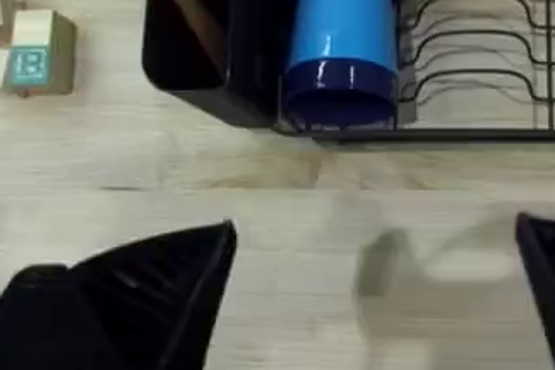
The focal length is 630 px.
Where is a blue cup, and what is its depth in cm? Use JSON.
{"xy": [343, 62], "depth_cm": 37.6}
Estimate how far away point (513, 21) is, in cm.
46.8
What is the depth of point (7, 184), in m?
0.488
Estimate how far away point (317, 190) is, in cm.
46.1
